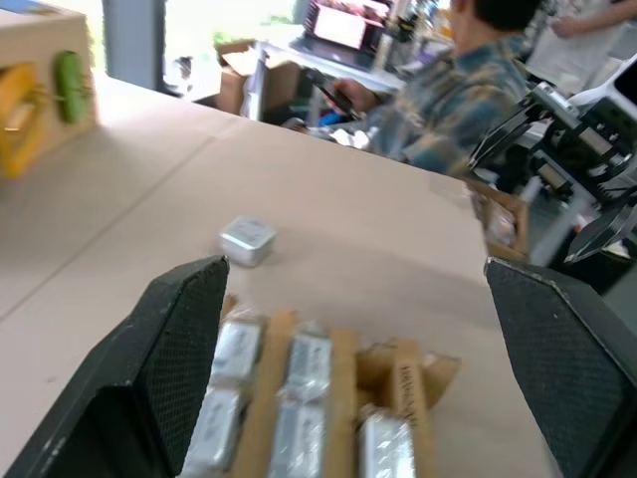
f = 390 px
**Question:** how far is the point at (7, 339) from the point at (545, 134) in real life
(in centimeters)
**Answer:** 37.9 cm

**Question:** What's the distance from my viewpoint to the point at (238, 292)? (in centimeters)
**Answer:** 32.0 cm

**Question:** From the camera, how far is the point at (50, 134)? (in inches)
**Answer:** 15.8 in

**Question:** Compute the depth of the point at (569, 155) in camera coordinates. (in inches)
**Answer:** 10.3 in

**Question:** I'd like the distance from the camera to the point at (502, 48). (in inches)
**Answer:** 32.0 in

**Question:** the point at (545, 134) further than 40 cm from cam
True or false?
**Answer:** false

